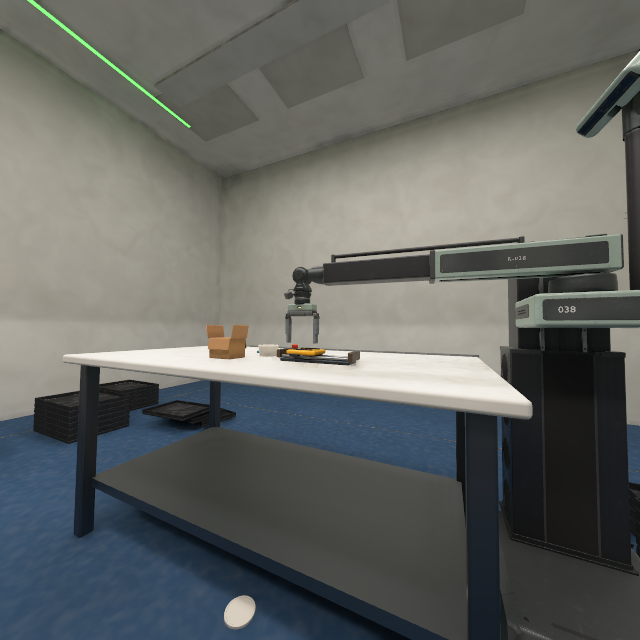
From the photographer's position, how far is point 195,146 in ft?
15.081

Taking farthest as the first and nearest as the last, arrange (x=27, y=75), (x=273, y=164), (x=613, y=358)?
(x=273, y=164) > (x=27, y=75) > (x=613, y=358)

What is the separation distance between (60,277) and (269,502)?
3820 mm

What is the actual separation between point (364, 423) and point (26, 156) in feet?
15.504

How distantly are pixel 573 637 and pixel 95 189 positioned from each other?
17.194 ft

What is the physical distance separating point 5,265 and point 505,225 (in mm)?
5749

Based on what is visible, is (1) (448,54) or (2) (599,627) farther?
(1) (448,54)

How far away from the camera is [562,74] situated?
3.234m

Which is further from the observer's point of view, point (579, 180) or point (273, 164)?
point (273, 164)

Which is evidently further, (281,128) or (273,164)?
(273,164)

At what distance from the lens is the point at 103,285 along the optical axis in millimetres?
3636

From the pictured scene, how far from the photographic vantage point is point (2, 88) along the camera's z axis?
2.819m

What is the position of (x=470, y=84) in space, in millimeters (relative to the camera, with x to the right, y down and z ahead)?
(1903, -2978, 3393)

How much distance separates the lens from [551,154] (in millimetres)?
3250

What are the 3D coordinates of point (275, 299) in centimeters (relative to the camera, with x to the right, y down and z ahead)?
(-81.1, -37.4, 489.1)

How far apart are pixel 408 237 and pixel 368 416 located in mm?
2577

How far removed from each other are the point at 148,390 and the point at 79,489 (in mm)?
2342

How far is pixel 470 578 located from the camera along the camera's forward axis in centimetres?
58.0

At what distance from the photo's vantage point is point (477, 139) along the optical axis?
3.595 m

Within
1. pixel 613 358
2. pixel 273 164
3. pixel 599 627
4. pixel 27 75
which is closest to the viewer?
pixel 599 627

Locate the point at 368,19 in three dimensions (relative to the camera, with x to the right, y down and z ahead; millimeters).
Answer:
(487, -3018, 2694)

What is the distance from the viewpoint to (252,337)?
5.083 m

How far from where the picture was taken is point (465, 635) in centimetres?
63.5
